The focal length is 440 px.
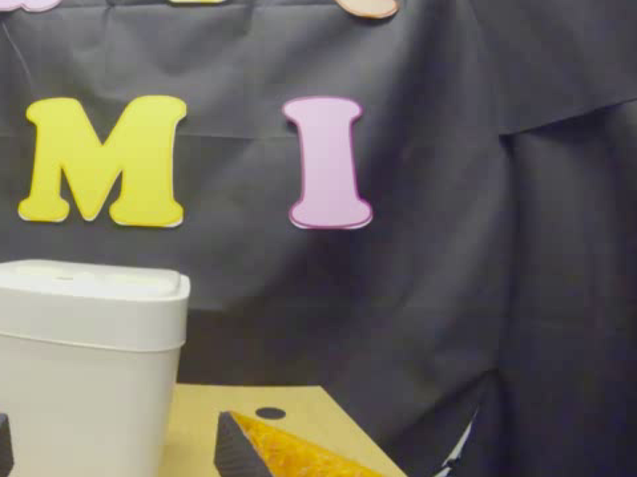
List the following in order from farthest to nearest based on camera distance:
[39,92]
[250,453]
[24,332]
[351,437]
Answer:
[39,92]
[351,437]
[24,332]
[250,453]

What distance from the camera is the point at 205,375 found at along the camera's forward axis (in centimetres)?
80.9

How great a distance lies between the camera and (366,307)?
2.848 ft

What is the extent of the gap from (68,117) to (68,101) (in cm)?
4.4

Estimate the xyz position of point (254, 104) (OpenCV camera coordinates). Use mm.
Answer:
(-115, -314, 841)

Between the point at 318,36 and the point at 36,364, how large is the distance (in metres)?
0.912

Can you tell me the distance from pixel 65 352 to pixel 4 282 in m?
0.081

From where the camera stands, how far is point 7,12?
70.3 cm

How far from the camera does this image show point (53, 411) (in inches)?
10.42

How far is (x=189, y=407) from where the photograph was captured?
0.682m

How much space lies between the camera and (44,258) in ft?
2.372

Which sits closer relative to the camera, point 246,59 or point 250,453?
point 250,453

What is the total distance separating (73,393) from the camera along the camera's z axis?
0.270m

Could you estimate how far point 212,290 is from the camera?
2.618 ft

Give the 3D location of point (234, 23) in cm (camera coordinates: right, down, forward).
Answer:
(-13.9, -55.5, 85.1)

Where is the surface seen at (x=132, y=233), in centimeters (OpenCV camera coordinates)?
(-36.5, -1.2, 77.7)

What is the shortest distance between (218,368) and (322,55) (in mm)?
788

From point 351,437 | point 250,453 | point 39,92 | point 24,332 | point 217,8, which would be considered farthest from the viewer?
point 217,8

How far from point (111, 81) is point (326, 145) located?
0.483 m

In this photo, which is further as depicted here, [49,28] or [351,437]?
[49,28]

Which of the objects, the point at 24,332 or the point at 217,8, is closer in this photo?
the point at 24,332

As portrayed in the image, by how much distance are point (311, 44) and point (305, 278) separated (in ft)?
1.875

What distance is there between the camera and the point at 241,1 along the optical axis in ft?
2.813
